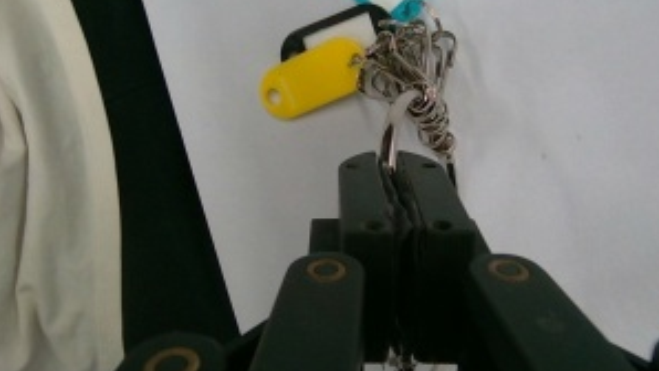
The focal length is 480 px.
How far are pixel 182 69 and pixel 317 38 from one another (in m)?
0.064

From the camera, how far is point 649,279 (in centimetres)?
16.7

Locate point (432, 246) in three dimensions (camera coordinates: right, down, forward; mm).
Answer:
(18, 10, 82)

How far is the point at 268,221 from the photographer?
20.9cm

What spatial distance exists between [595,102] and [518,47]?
0.109 feet

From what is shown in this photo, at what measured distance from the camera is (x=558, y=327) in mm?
60

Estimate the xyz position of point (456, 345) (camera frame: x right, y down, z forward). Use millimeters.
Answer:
(22, 28, 84)

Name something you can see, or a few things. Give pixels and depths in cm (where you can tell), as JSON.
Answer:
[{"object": "black-framed tag", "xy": [321, 29], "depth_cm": 19.0}, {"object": "ring", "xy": [392, 138]}, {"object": "yellow tag", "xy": [312, 78], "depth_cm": 18.7}]

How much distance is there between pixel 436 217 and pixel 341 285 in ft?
0.081

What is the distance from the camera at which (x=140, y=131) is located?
0.312m

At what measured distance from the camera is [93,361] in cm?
35.6

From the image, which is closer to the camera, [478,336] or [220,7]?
[478,336]

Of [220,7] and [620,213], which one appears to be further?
[220,7]

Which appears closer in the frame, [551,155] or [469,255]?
[469,255]

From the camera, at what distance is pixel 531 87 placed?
17.0cm

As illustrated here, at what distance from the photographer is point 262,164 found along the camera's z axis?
0.206 metres

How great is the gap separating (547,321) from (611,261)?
131 millimetres

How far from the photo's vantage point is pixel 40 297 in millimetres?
327
